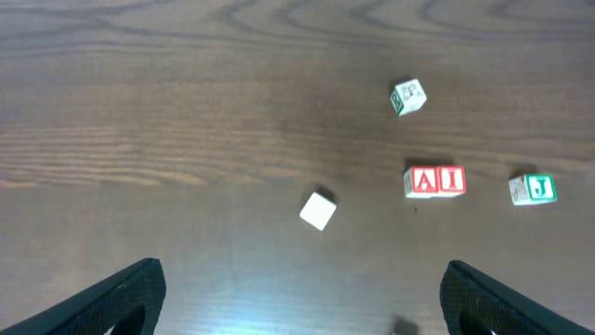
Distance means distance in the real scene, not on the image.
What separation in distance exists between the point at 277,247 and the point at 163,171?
0.174 metres

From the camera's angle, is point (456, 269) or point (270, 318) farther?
point (270, 318)

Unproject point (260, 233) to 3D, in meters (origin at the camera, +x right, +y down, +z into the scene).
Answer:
(-0.046, 0.078, 0.361)

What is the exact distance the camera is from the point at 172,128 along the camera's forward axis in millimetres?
398

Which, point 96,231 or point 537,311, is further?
point 96,231

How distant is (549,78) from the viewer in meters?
0.399

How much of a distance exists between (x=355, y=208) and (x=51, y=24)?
518mm

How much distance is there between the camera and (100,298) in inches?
2.65

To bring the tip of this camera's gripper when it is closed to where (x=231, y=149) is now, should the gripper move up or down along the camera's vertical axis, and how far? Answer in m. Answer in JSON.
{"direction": "up", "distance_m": 0.057}

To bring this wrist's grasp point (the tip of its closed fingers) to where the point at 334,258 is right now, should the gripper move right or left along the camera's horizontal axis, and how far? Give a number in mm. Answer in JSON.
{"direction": "right", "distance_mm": 41}

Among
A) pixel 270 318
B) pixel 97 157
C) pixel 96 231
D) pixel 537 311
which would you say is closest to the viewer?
pixel 537 311

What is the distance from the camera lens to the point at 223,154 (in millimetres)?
387

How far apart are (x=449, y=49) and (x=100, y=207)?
0.505m

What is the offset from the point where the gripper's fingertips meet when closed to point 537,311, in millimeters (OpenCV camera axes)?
(51, -4, -33)

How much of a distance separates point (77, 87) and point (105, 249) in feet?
0.765

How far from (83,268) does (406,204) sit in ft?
1.294

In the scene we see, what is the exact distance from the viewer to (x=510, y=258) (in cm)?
34.4

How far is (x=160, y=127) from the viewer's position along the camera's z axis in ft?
1.310

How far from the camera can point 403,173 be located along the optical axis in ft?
1.224

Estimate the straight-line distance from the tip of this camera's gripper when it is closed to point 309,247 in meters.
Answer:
0.266

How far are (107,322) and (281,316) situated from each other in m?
0.299

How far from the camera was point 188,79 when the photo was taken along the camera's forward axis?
0.416 metres

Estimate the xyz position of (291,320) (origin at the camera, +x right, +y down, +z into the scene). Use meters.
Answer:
(-0.009, 0.170, 0.335)

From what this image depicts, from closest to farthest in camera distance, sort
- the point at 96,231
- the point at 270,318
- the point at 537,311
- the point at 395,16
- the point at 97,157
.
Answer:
1. the point at 537,311
2. the point at 270,318
3. the point at 96,231
4. the point at 97,157
5. the point at 395,16

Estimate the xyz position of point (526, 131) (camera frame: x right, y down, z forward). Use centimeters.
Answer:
(29.0, -4.6, 38.2)

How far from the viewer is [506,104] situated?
39.2 centimetres

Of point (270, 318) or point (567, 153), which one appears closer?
point (270, 318)
